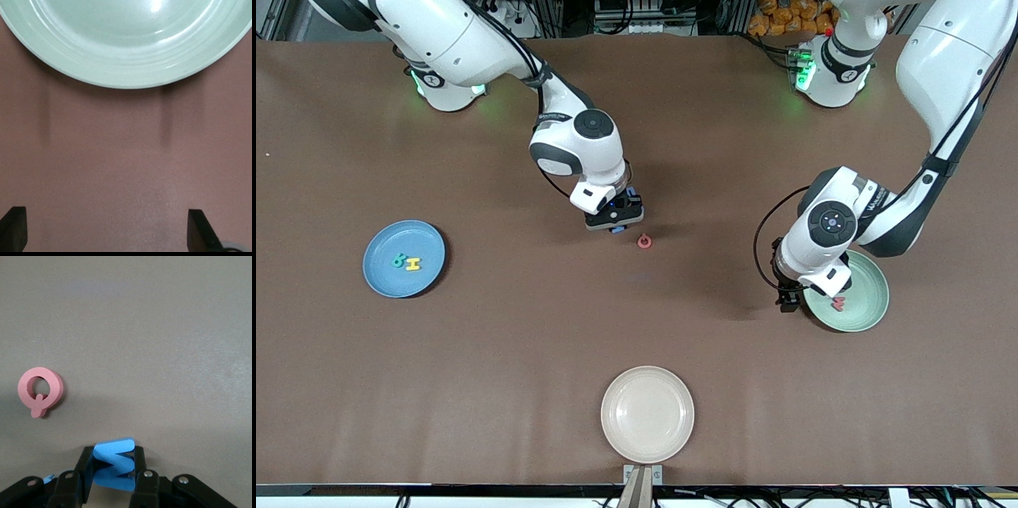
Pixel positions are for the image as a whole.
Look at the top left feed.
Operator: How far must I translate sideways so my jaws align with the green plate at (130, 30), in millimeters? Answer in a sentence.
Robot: With respect to the gripper tips, the lateral displacement of the green plate at (130, 30) is 14 millimeters to the right.
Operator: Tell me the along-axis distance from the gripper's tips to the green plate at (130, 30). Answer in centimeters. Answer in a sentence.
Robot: Measured along the approach axis, the fingertips are short of the green plate at (130, 30) by 5.0 centimeters.
